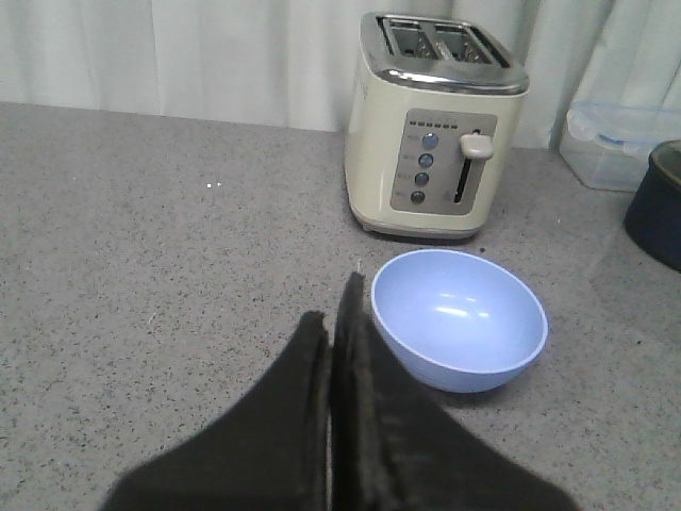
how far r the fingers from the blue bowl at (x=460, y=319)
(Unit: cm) Around 34.9cm to the blue bowl at (x=460, y=319).
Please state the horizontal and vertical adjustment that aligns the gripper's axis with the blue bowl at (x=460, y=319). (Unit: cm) You'd move 10.6cm to the right and 15.3cm down.
